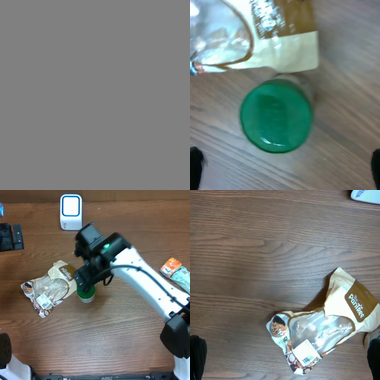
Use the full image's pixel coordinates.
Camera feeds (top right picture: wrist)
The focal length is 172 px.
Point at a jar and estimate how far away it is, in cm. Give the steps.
Position in the image: (276, 122)
Opposite edges: (246, 136), (308, 97)
Apparent size = √((308 - 246)² + (136 - 97)²) = 73 px
True size ≈ 6.6 cm
Depth = focal length · true size / apparent size = 172 · 6.6 / 73 = 15.6 cm
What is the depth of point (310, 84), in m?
0.222
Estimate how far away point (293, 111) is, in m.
0.145
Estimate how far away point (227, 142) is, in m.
0.261
